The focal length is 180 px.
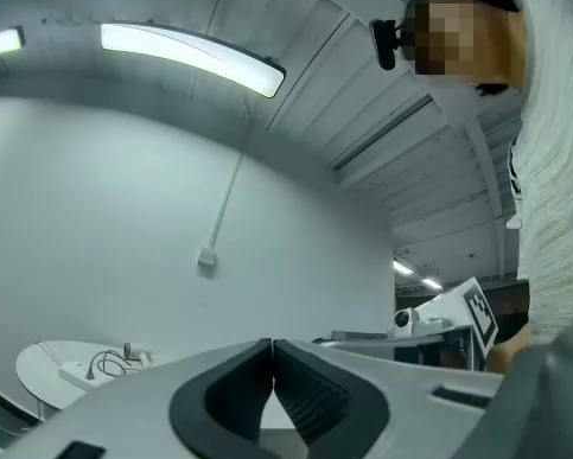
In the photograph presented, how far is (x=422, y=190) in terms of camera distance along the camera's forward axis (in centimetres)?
186.0

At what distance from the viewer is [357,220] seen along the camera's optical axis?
5.960 feet

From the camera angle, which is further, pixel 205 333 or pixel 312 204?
pixel 312 204

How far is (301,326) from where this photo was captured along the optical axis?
1.095 m

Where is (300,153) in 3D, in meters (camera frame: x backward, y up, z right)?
(-1.667, 0.720, 0.138)

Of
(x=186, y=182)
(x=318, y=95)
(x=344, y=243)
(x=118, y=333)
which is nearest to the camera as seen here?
(x=118, y=333)

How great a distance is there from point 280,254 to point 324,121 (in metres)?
1.147

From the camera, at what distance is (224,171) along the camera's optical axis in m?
1.177

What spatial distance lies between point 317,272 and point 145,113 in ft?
5.743

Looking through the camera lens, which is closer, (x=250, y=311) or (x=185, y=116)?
(x=250, y=311)

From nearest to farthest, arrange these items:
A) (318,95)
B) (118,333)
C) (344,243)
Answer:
(118,333) → (318,95) → (344,243)

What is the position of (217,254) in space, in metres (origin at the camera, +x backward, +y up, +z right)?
(-0.970, -0.137, -0.393)

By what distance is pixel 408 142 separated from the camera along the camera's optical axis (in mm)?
1226

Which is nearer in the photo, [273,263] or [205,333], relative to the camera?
[205,333]

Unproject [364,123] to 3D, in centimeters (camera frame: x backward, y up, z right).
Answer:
(-134.4, 87.5, 64.0)

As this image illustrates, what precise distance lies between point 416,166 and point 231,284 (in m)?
1.998

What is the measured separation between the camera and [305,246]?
133.0 cm

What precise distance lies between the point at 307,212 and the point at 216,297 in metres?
0.940

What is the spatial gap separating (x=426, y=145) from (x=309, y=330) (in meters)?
1.848

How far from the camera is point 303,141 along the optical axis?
162.4cm

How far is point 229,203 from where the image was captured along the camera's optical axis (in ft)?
3.665

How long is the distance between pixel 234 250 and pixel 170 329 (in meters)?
0.560

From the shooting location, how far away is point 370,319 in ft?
4.893
